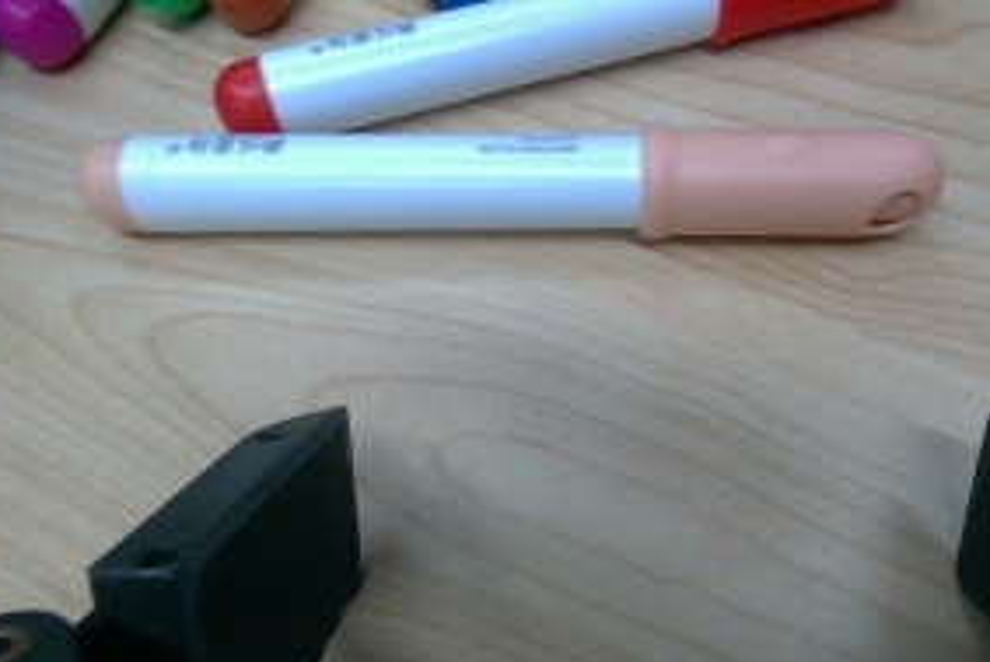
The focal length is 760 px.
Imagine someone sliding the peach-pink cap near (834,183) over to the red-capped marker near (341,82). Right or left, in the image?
left

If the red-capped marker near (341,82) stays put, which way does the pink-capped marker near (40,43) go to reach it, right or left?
right

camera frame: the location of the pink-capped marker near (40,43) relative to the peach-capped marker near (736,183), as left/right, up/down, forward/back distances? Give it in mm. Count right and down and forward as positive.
[-125, -35, 26]

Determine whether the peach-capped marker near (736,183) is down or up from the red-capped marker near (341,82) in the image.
down

